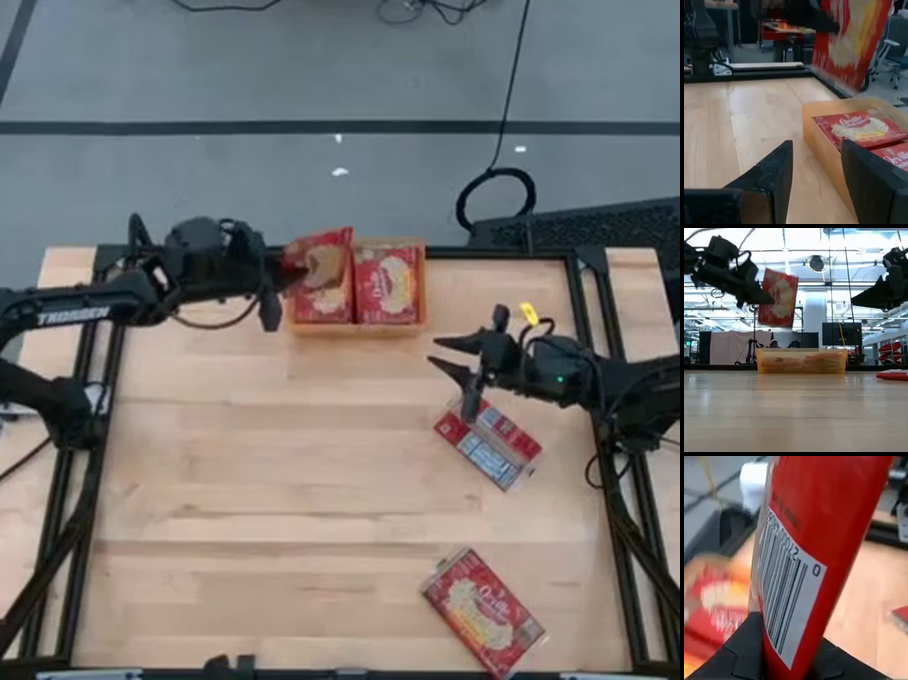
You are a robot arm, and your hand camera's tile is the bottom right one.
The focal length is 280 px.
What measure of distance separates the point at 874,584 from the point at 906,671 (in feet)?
0.543

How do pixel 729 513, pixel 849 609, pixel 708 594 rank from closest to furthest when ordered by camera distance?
pixel 708 594
pixel 849 609
pixel 729 513

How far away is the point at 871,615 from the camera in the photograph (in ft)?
1.392

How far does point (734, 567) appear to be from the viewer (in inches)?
13.92

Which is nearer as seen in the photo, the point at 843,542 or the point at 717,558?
the point at 843,542

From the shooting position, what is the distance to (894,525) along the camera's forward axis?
0.637m

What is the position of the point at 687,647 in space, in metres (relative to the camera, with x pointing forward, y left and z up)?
(0.264, 0.111, -0.081)

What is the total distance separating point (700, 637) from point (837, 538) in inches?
10.19

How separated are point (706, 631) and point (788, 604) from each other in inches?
9.38

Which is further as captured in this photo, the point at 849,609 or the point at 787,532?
the point at 849,609

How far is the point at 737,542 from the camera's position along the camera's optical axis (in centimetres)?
48.9

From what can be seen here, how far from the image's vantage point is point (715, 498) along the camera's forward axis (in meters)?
2.655

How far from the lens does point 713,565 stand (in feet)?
1.160

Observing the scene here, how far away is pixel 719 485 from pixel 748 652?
3124 millimetres

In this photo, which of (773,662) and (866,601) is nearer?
(773,662)

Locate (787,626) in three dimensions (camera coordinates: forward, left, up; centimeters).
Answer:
(6.6, 0.2, -1.4)

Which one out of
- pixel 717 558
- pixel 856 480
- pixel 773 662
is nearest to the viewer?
pixel 856 480

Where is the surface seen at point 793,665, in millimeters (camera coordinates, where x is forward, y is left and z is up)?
(66, 1, -23)

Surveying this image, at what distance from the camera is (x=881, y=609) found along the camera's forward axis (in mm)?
439

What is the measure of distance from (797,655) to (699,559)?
1.048 ft

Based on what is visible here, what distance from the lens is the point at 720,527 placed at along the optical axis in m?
0.572

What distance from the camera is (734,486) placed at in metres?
2.977
